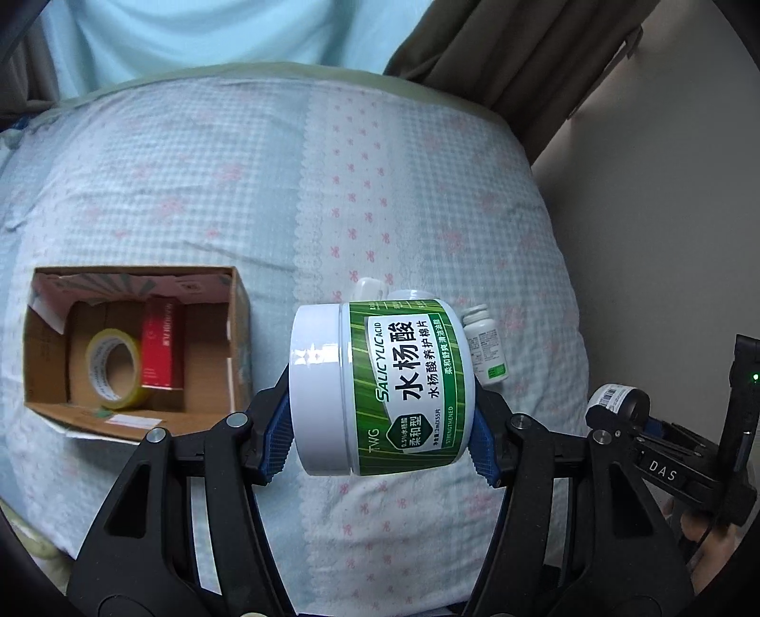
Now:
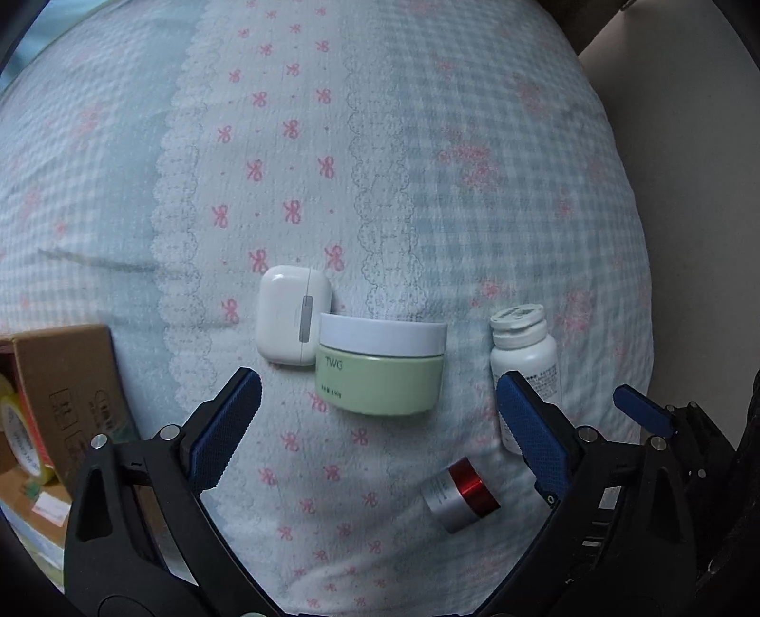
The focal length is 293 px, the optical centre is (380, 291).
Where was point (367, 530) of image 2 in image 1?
hidden
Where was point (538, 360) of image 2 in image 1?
[486, 327]
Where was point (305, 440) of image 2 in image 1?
hidden
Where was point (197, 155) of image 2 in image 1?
[321, 219]
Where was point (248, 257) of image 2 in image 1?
[348, 273]
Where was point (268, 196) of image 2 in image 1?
[359, 247]
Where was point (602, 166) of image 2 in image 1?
[533, 240]
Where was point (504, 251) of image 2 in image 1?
[468, 283]
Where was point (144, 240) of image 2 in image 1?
[288, 255]
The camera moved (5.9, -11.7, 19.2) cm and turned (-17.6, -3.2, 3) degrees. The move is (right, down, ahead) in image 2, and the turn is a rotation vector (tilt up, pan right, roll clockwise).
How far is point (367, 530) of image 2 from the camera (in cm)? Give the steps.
In image 1: hidden, so can't triangulate
Depth by eye ≈ 18.0 cm
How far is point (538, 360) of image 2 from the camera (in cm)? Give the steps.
In image 1: (486, 327)
Lens distortion: too large to triangulate
Depth by eye ≈ 16.3 cm
